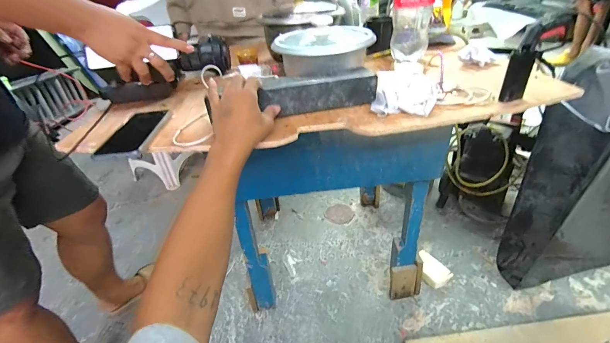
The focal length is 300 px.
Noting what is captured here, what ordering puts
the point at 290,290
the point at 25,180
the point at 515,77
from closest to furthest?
the point at 515,77 → the point at 25,180 → the point at 290,290

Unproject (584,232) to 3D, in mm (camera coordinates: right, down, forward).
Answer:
(814, 177, 872)

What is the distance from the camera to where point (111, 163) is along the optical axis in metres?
1.774

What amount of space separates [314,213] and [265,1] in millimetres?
911

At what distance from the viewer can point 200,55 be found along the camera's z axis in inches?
30.00

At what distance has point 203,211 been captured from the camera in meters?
0.379

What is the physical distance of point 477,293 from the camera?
3.346 feet

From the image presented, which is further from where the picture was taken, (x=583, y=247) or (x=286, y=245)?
(x=286, y=245)

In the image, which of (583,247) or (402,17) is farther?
(583,247)

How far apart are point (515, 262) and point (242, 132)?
945 millimetres

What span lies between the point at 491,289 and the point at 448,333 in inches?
9.31

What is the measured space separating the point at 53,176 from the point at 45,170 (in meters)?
0.024

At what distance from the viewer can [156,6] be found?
69.08 inches

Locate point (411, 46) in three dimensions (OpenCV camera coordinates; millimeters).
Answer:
(271, -318, 763)

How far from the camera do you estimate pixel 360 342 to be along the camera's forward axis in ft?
3.059

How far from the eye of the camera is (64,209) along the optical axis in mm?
759

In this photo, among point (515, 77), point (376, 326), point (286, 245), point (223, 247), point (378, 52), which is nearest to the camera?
point (223, 247)

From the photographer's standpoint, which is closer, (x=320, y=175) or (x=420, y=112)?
(x=420, y=112)

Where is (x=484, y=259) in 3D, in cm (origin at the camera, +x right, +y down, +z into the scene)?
(67.7, 33.1, 112.7)

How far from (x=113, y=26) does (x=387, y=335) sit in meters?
1.056

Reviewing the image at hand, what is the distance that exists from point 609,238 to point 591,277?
0.217 meters

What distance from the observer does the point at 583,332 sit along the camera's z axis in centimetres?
84.0

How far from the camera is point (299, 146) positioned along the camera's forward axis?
65.3 centimetres
